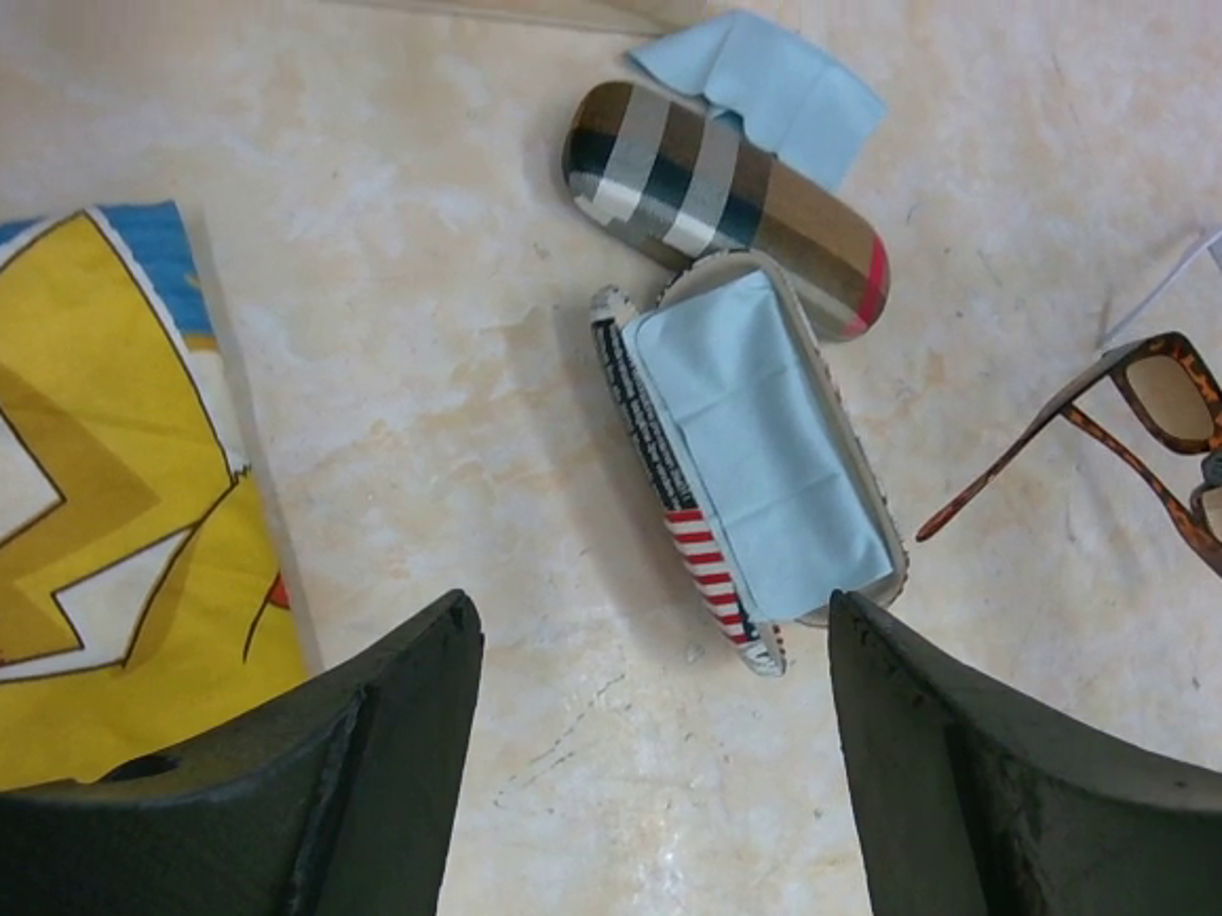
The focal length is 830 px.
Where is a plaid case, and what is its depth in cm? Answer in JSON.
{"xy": [661, 174], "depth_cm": 32.4}
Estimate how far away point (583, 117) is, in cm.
32.4
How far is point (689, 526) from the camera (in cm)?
29.1
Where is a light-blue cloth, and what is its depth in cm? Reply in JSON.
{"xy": [716, 357], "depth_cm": 34.0}
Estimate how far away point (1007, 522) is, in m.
0.42
